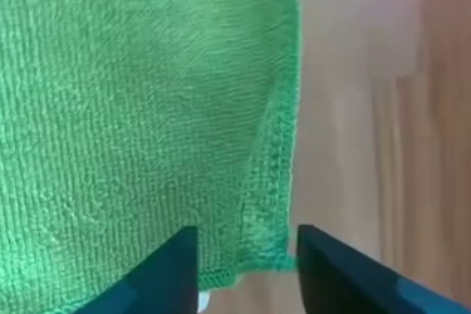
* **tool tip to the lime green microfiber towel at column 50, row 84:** 7.2 cm
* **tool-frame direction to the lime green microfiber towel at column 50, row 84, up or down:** up
